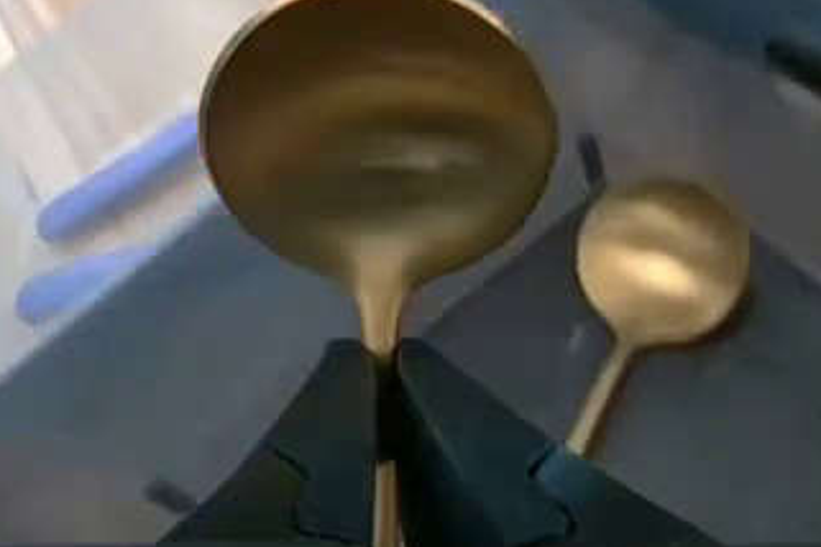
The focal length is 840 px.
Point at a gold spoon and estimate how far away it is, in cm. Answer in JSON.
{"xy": [374, 123], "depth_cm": 10.6}
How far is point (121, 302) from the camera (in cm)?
18.0
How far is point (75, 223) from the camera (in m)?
0.30
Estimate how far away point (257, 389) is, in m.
0.22
